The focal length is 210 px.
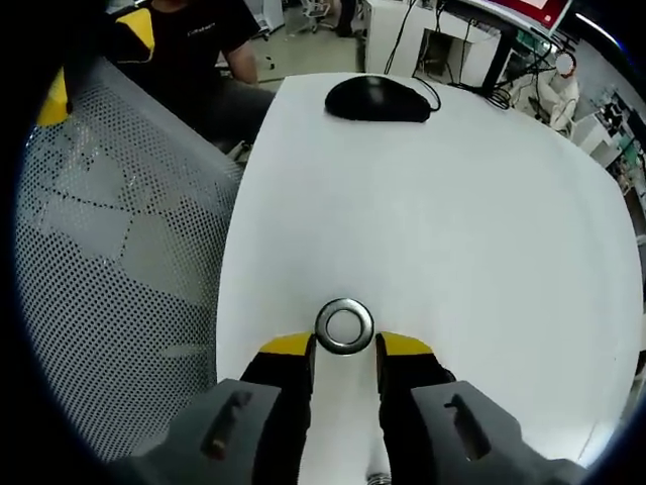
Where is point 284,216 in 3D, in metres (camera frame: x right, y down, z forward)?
(-0.040, -0.018, 0.156)

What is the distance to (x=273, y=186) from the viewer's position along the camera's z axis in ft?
0.55

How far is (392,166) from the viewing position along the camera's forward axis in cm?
17.0

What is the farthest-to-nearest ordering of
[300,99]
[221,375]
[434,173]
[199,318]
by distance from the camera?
[300,99] > [434,173] > [199,318] > [221,375]

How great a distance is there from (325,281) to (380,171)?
3.90 inches

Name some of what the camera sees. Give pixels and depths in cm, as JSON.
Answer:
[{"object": "white table", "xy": [434, 201], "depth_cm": 15.7}, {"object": "washer", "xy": [343, 326], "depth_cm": 12.6}]

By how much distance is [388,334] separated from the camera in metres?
0.10

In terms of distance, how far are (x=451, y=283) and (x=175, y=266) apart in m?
0.20

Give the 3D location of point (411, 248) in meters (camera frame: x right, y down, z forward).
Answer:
(0.051, 0.005, 0.144)

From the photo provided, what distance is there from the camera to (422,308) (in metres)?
0.13

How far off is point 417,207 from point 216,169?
171 millimetres

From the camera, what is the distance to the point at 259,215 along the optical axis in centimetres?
15.7

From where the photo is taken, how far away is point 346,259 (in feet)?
0.47

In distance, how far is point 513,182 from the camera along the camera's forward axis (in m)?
0.17

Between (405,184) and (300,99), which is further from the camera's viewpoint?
(300,99)

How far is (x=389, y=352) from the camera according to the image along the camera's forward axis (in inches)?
3.36

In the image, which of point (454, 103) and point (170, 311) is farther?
point (454, 103)

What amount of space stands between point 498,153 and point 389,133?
13.6 centimetres
